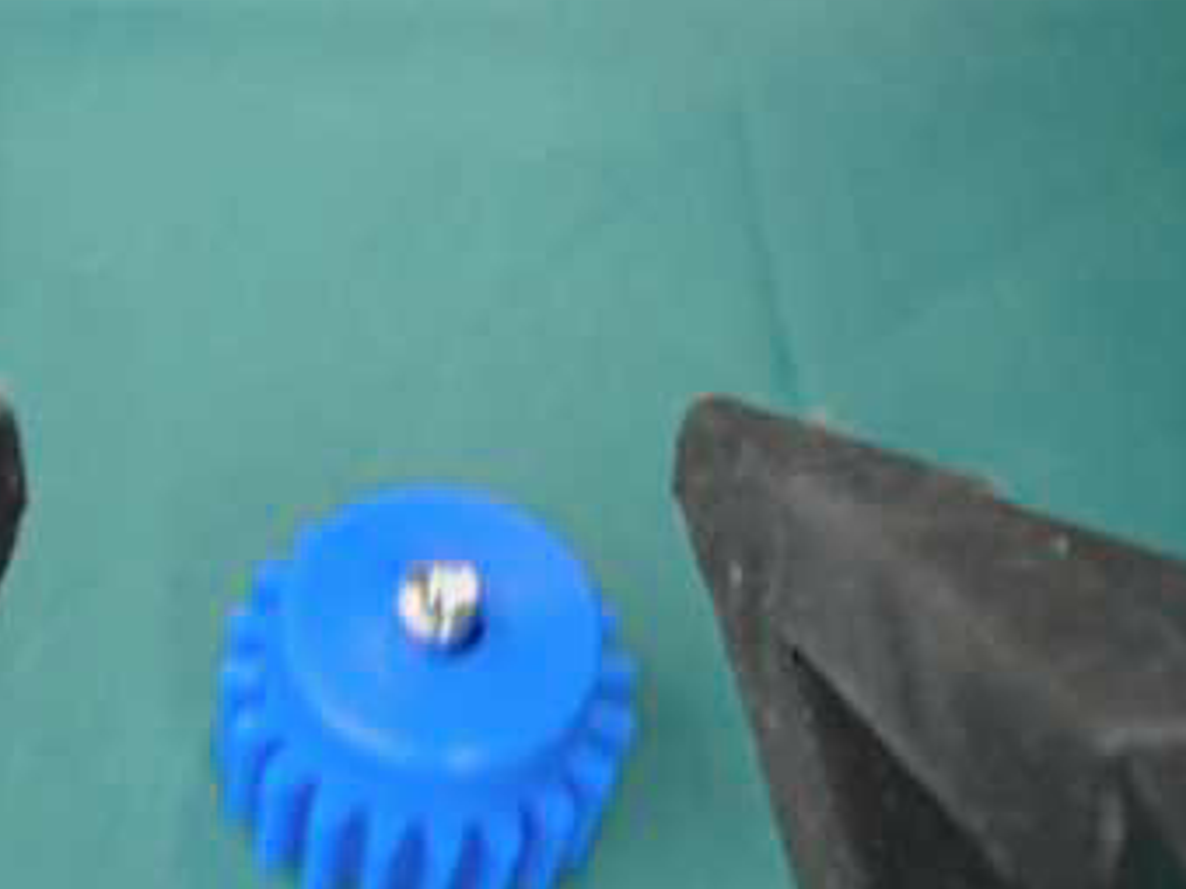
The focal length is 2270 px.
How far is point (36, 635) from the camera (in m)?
0.381
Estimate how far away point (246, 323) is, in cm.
42.5
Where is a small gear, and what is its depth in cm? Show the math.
Pixel: (428, 677)
Endpoints: (271, 865), (576, 561)
Span in the image = √((576 − 271)² + (865 − 561)²) = 431 px
True span ≈ 6.7 cm
Distance = focal length × true span / span in the image = 2270 × 6.7 / 431 = 35.3 cm
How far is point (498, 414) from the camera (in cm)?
41.8
